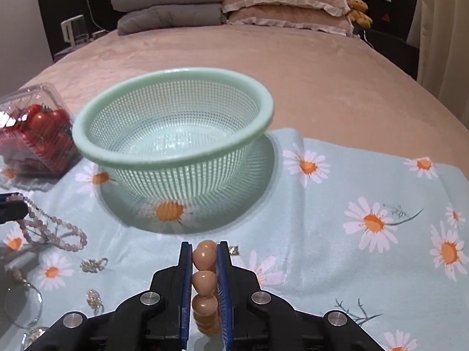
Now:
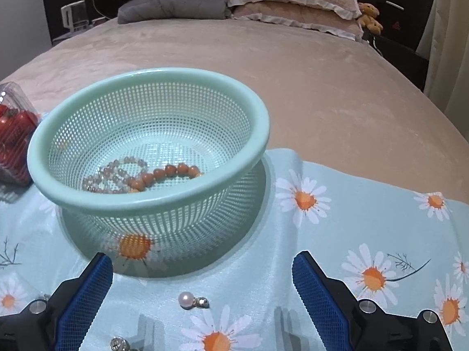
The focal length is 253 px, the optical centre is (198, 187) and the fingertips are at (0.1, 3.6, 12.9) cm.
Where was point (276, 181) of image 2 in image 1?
[282, 153]
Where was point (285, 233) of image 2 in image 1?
[295, 191]
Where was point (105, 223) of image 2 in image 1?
[145, 189]
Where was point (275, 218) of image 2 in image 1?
[285, 180]
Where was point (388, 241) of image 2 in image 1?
[383, 194]
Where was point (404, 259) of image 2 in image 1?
[399, 208]
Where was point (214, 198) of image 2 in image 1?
[235, 156]
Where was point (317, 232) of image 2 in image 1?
[321, 190]
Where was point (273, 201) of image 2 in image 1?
[282, 167]
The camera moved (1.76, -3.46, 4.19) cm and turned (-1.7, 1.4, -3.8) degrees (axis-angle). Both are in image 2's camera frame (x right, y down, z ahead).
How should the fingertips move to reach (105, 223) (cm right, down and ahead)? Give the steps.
Same point in image 1: (145, 189)
Lens distortion: small
With the camera's turn undone = (145, 189) rotated by (1.7, -1.4, 3.8) degrees = (139, 178)
Shift in y = 178 - 223 = -45 px
Pixels from centre = 178 - 187 = -9 px
Depth = (focal length × move down - pixels from centre × move ahead) / shift = (253 × (-3.46) - (-9) × 4.19) / (-45) = (-875.38 - (-37.71)) / (-45) = -837.67 / (-45) = 18.6 cm
Right of the camera ≈ -7.3 cm
Down from the camera ≈ 2.8 cm
Offset = (right, down, depth) - fingertips = (-7.3, 2.8, 18.6) - (0.1, 3.6, 12.9) = (-7.4, -0.8, 5.7) cm
Between the fingers? no
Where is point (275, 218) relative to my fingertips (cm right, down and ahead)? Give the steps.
Same point in image 1: (285, 180)
Lens distortion: small
With the camera's turn undone = (285, 180) rotated by (1.7, -1.4, 3.8) degrees = (279, 178)
Shift in y = 178 - 218 = -40 px
Pixels from centre = 178 - 187 = -9 px
Depth = (focal length × move down - pixels from centre × move ahead) / shift = (253 × (-3.46) - (-9) × 4.19) / (-40) = (-875.38 - (-37.71)) / (-40) = -837.67 / (-40) = 20.9 cm
Right of the camera ≈ 6.6 cm
Down from the camera ≈ 2.7 cm
Offset = (right, down, depth) - fingertips = (6.6, 2.7, 20.9) - (0.1, 3.6, 12.9) = (6.5, -0.9, 8.0) cm
Between the fingers? no
